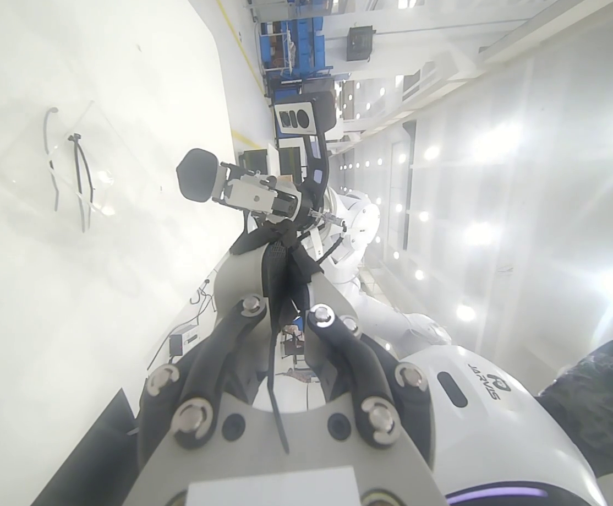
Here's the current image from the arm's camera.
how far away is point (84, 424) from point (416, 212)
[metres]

About 6.47 m

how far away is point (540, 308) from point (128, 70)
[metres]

About 5.26 m

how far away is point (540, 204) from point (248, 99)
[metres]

About 4.82 m

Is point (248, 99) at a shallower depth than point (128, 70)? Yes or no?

No

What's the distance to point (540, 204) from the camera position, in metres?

About 3.77 m

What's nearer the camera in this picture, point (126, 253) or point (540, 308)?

Point (126, 253)

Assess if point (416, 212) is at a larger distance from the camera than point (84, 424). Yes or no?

Yes

